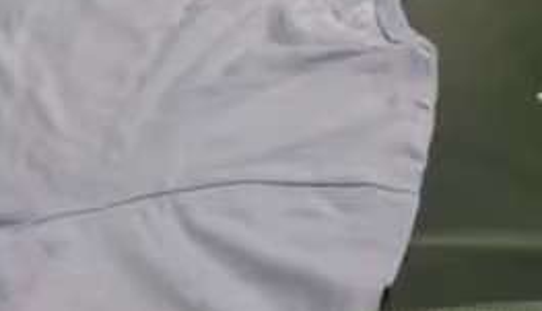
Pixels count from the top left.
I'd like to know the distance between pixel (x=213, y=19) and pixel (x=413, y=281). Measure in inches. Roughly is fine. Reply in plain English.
Around 9 inches, point to point.
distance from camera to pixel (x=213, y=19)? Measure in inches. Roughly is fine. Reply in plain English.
About 17 inches from the camera.
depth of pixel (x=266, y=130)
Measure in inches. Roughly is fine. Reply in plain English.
14 inches.
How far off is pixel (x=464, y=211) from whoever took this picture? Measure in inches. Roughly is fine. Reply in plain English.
Depth: 12 inches.
